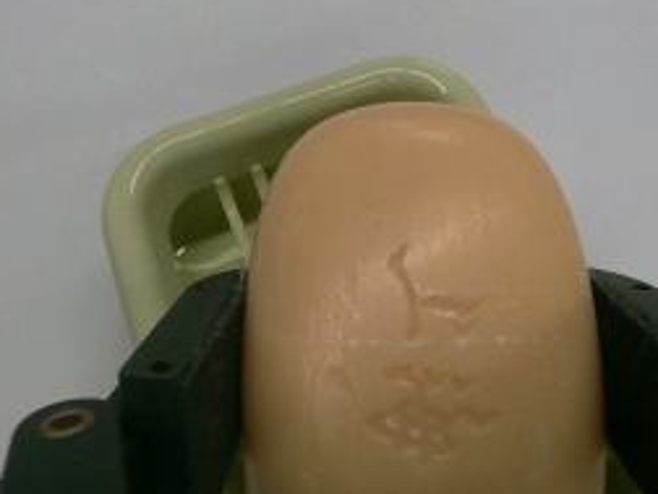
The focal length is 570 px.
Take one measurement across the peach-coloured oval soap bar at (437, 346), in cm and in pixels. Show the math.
True size ≈ 5.1 cm
Edge pixels: (246, 346), (596, 346)
Size in pixels = 596 - 246 = 350 px
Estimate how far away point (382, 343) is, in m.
0.074
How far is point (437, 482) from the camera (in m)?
0.071
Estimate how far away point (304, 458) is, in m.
0.073
